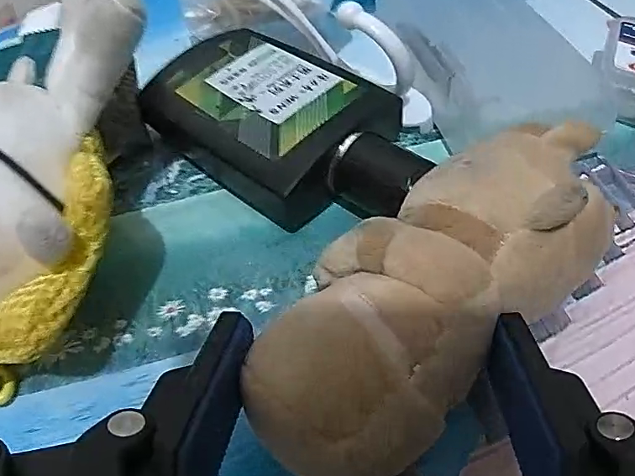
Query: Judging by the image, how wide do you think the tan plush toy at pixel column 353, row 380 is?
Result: It's about 3.8 centimetres across.
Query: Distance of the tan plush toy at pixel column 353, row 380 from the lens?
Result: 8.8 centimetres from the camera.
